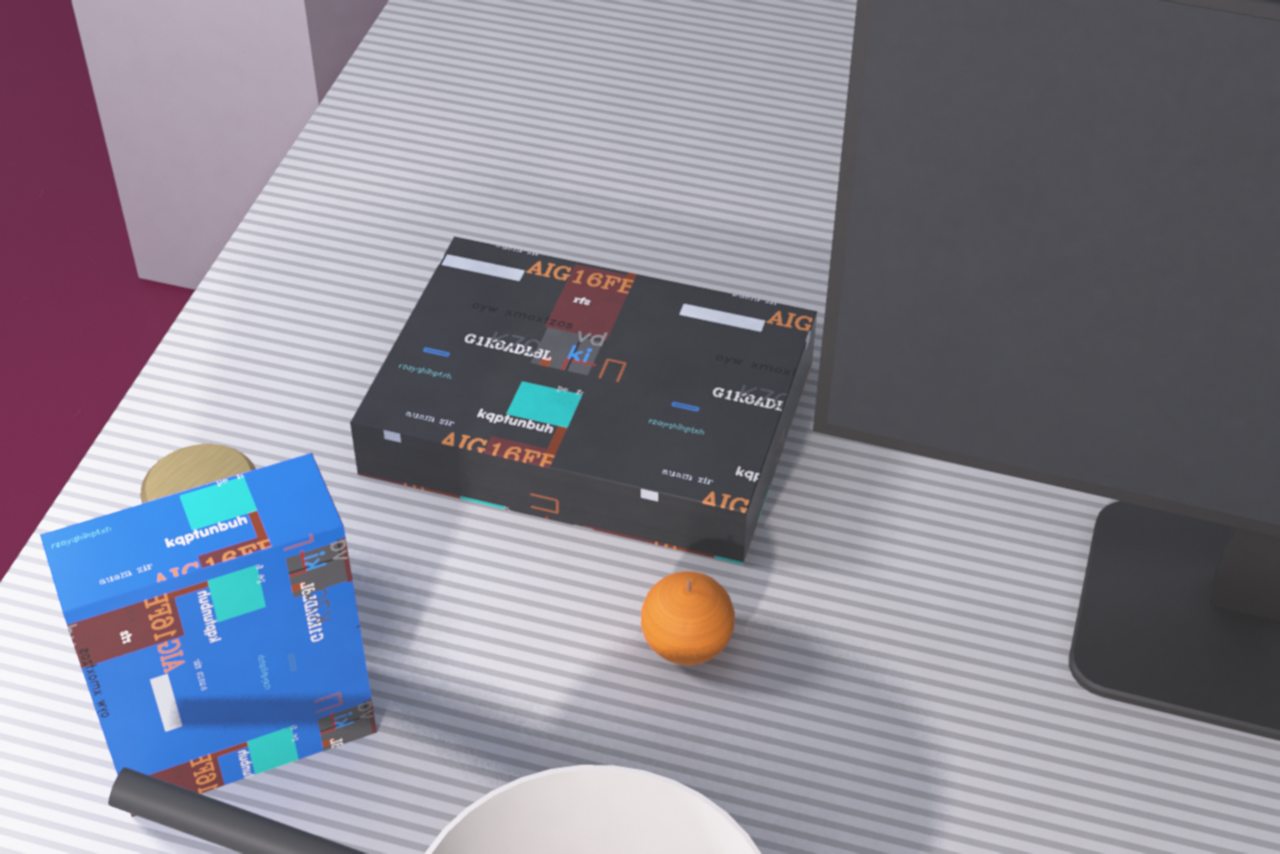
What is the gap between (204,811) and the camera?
3.369 feet

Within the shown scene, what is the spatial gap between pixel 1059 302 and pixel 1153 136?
0.432ft

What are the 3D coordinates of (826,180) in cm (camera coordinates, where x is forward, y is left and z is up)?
(160.6, -15.4, 20.4)

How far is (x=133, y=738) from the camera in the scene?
1130 millimetres

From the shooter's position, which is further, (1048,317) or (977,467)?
(977,467)

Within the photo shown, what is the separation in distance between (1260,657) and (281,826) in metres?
0.638

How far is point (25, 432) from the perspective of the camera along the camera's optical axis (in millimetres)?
2422

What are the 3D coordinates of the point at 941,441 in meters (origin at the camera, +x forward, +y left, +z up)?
(1.242, -0.193, -0.009)

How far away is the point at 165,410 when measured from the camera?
1.419 meters

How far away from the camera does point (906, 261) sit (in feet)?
3.759

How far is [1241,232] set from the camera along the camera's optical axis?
3.478 feet

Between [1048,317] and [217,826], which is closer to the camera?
[217,826]

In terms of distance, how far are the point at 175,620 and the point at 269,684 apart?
3.67 inches

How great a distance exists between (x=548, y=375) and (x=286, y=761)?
33.1 centimetres

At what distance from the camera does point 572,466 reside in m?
1.308

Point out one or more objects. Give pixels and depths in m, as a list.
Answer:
- box [589,398]: 1.352 m

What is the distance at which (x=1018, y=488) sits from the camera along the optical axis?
4.499 ft

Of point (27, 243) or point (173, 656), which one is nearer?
point (173, 656)
